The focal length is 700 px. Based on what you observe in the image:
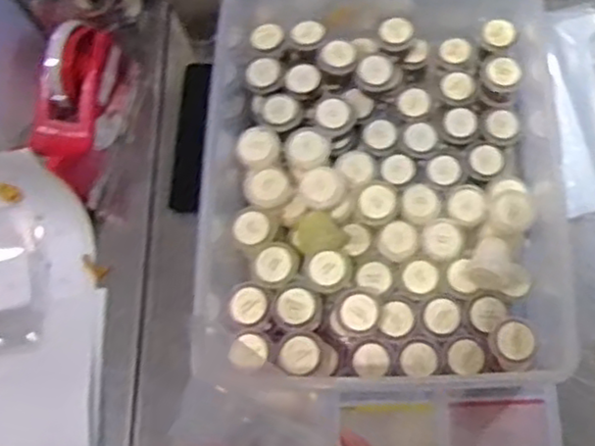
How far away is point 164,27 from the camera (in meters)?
0.754

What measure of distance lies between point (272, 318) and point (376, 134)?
0.201 meters

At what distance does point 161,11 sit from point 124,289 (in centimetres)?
29.8

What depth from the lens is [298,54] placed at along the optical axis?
2.215 feet

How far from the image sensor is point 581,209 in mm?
621

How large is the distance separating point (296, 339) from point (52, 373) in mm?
230

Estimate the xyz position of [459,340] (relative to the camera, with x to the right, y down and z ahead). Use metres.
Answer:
(0.137, 0.099, 0.588)

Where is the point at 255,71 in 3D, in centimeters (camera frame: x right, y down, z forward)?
(-3.8, -14.1, 65.2)

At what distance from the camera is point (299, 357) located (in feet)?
1.855

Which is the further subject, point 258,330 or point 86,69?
point 86,69

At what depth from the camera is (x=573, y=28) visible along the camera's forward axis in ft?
2.260

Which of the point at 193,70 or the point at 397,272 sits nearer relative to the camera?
the point at 397,272

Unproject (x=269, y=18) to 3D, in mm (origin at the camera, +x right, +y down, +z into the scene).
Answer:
(-26, -193, 662)

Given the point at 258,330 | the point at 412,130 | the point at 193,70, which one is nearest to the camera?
the point at 258,330

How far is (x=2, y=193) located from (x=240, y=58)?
0.813 ft

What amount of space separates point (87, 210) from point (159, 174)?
0.072 metres

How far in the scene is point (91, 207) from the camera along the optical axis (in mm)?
689

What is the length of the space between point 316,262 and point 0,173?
30.2 cm

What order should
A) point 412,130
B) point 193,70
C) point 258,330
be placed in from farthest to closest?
1. point 193,70
2. point 412,130
3. point 258,330

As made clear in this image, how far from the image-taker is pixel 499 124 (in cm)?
64.1

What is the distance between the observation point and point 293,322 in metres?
0.573

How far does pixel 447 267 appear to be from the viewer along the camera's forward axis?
60.7cm
